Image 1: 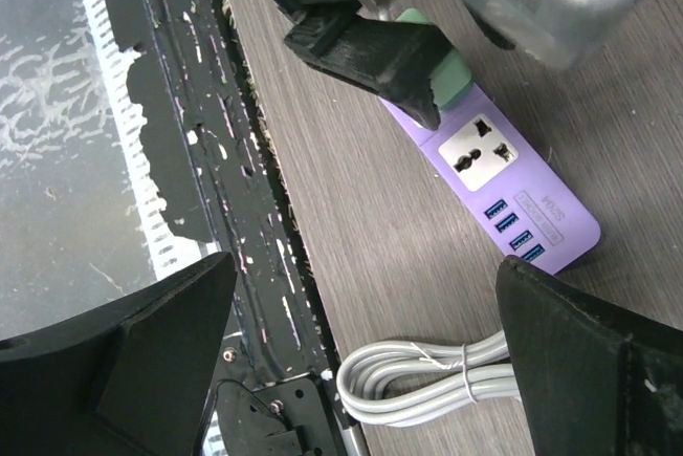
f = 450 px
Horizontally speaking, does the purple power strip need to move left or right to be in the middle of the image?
left
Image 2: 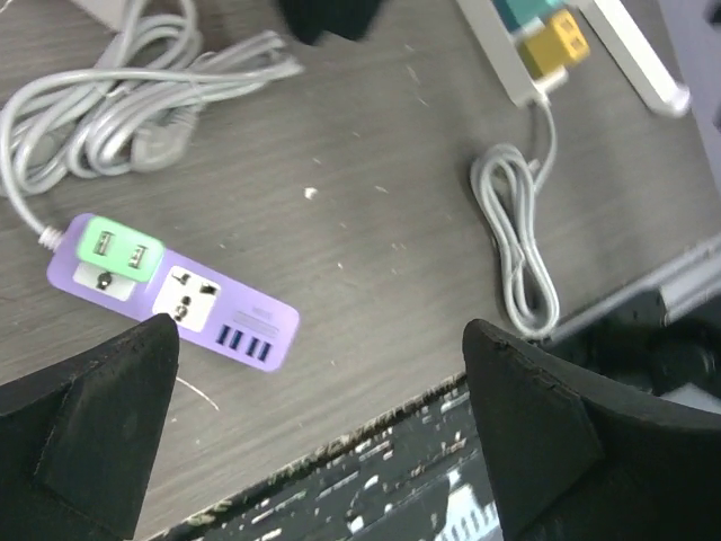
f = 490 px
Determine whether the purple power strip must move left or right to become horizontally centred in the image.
right
